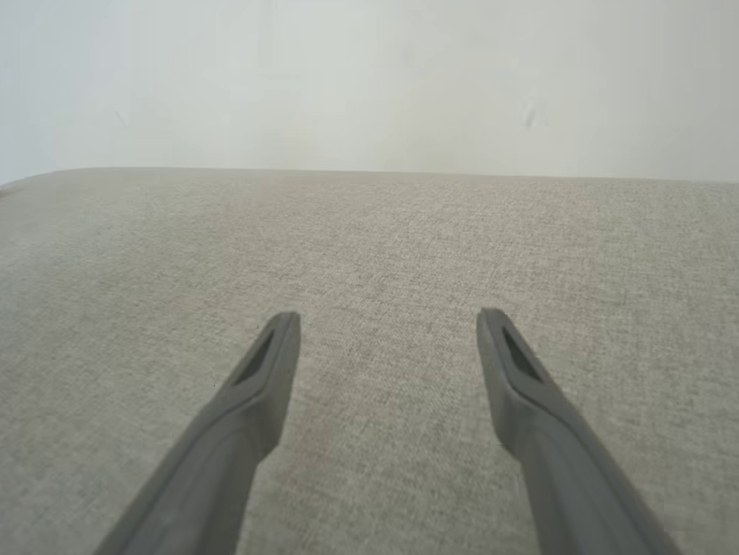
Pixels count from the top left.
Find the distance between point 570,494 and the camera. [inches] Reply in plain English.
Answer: Close to 2.5 inches.
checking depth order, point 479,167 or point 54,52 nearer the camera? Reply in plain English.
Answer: Point 479,167 is nearer the lens.
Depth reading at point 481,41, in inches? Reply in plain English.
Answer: Around 16.0 inches.
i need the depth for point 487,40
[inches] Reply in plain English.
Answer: I'd estimate 15.9 inches.
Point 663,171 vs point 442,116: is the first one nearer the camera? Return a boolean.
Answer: True
